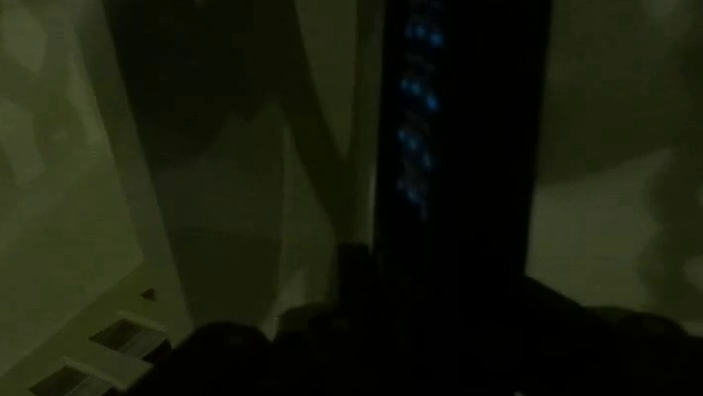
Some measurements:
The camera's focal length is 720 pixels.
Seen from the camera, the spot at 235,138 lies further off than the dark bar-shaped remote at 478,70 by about 8.8 centimeters.
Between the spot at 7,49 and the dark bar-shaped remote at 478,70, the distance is 44.8 centimeters.
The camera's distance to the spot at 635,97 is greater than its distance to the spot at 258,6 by 15.2 centimeters.
